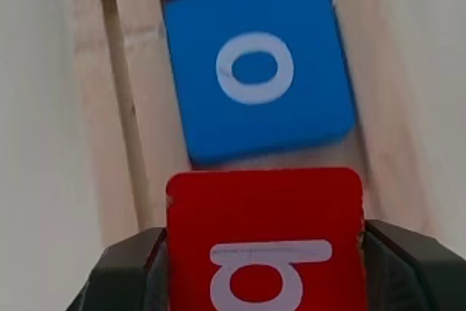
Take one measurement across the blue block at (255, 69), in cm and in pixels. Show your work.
Physical size ≈ 3.2 cm
Endpoints: (175, 84), (343, 54)
Size in the image = sqrt((343 - 175)^2 + (84 - 54)^2) = 171 px
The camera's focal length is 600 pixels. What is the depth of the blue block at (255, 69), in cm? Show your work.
Depth = focal length * physical size / size in the image = 600 * 3.2 / 171 = 11.2 cm
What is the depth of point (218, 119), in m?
0.111
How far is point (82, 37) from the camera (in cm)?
12.0
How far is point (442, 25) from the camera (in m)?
0.121
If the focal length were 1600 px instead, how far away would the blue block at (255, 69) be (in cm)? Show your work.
Depth = focal length * physical size / size in the image = 1600 * 3.2 / 171 = 29.9 cm
